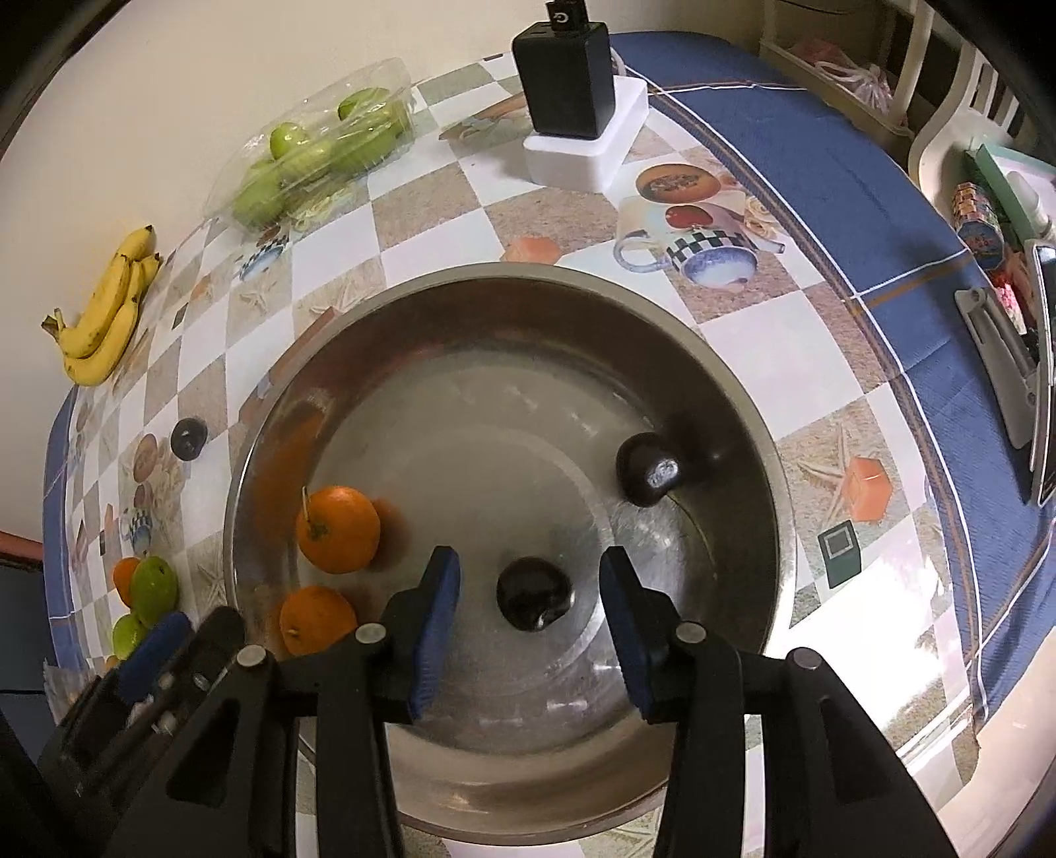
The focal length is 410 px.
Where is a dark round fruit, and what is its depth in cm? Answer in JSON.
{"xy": [533, 591], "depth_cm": 13.2}
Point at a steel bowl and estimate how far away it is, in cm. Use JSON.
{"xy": [474, 397], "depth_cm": 17.4}
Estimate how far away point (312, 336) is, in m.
0.20
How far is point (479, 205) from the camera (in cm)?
20.5
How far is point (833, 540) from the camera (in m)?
0.13
